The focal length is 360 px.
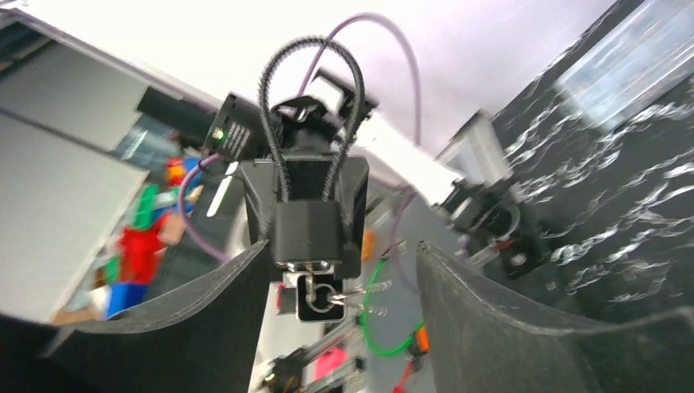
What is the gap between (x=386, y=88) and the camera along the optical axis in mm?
794

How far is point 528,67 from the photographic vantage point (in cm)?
73.9

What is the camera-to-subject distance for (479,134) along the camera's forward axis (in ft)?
2.644

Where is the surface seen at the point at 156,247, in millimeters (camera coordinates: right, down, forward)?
(-1247, 310, 2304)

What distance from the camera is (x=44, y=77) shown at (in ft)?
9.393

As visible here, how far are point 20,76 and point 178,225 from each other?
184.3 cm

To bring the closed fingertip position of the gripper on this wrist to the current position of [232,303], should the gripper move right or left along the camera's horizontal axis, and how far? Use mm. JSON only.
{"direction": "left", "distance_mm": 32}

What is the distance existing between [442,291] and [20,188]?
3203 millimetres

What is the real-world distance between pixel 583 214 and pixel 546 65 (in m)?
0.353

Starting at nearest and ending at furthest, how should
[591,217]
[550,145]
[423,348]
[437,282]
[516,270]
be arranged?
1. [437,282]
2. [591,217]
3. [516,270]
4. [550,145]
5. [423,348]

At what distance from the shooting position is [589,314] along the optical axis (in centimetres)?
45.7

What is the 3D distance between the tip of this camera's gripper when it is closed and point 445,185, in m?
0.441

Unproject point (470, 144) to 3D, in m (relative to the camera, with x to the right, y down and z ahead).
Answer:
(0.285, -0.129, 0.824)

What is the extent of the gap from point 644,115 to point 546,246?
23.0cm

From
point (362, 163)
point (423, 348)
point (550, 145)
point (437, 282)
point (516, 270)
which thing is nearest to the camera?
point (437, 282)

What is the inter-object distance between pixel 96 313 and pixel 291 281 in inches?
84.31

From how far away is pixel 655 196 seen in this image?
1.463 feet

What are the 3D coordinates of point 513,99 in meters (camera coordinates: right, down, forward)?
(0.354, -0.214, 0.752)

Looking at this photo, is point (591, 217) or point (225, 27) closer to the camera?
point (591, 217)

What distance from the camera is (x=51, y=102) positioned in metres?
2.769

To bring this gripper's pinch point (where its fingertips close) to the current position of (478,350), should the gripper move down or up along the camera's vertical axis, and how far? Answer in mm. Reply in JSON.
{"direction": "down", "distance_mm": 17}

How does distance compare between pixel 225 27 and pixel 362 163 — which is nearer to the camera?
pixel 362 163

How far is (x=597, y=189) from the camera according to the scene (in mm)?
517

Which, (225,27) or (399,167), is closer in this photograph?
(399,167)

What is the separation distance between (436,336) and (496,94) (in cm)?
79.7

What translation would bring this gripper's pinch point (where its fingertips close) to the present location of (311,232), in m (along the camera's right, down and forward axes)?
(-0.015, -0.003, 0.020)

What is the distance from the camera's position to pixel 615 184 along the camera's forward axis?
0.495 meters
